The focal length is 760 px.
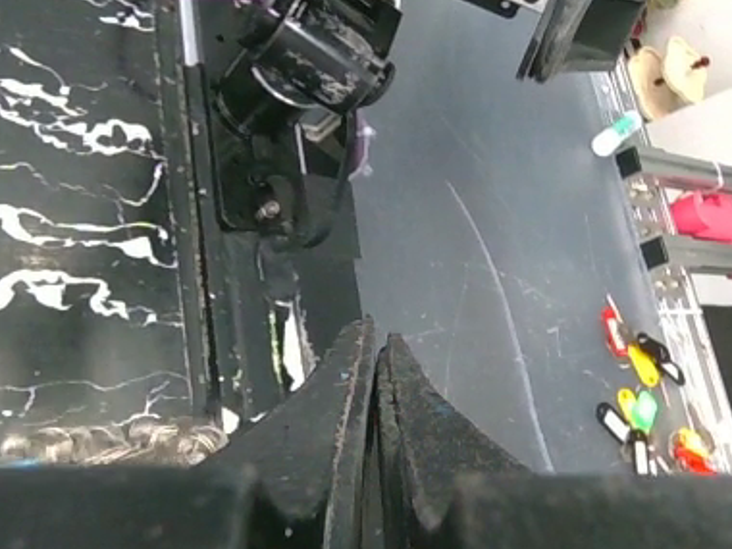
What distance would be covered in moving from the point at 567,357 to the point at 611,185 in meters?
0.236

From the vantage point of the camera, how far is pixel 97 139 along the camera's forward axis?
0.478 meters

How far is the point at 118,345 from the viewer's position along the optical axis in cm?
44.4

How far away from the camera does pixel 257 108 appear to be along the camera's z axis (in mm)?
505

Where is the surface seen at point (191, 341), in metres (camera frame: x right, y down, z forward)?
(-0.108, 0.042, 0.472)

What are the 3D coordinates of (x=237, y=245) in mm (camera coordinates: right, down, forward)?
(-87, -20, 514)

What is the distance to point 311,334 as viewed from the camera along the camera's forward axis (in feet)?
1.717

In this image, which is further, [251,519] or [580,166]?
[580,166]

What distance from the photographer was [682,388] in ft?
2.524

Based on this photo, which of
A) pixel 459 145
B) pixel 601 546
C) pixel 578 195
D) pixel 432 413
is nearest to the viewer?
pixel 601 546

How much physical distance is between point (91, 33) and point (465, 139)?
1.109 feet

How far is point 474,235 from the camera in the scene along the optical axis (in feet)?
2.158

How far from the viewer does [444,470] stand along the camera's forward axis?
0.259ft

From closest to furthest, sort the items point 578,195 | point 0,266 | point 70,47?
1. point 0,266
2. point 70,47
3. point 578,195

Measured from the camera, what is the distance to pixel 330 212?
55.4 centimetres

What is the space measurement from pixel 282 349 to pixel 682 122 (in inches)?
82.57

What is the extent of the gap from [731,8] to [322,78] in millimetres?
2300

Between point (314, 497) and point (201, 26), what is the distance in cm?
53.0

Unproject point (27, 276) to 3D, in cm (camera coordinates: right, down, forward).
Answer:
(-19.0, 0.1, 42.7)

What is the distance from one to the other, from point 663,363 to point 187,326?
0.493m

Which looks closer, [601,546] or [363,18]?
[601,546]

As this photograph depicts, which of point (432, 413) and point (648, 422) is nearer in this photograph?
point (432, 413)

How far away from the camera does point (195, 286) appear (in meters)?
0.486
